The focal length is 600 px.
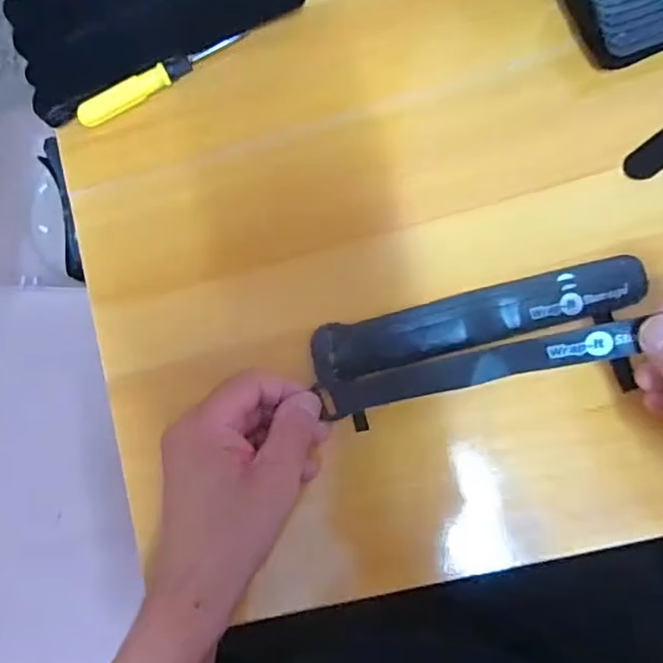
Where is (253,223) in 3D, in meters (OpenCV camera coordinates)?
(-0.054, -0.074, 0.402)

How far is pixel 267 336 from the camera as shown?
15.71 inches

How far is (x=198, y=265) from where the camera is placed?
0.394 meters

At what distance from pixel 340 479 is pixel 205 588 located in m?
0.358

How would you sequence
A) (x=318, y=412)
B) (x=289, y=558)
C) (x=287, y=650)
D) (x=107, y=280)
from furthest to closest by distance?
(x=289, y=558) > (x=287, y=650) > (x=107, y=280) > (x=318, y=412)

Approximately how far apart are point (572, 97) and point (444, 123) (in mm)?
79

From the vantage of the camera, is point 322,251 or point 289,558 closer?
point 322,251

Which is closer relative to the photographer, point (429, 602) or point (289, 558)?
point (429, 602)

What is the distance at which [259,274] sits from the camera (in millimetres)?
402

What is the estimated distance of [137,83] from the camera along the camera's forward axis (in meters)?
0.390

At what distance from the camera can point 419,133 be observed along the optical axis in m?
0.401

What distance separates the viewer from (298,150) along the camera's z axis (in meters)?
0.403

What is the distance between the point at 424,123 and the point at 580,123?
0.096 m

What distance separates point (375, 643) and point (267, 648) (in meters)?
0.090

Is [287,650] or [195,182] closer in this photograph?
[195,182]

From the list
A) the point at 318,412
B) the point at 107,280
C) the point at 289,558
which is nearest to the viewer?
the point at 318,412

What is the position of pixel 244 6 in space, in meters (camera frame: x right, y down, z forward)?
(-0.062, -0.229, 0.410)

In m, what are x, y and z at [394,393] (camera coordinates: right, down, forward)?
(0.036, 0.037, 0.363)

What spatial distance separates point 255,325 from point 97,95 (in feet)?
0.623

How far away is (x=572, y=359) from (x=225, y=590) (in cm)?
21.2

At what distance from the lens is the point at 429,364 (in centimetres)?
36.2

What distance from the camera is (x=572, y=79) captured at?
0.389 m

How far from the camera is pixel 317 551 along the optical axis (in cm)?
63.0
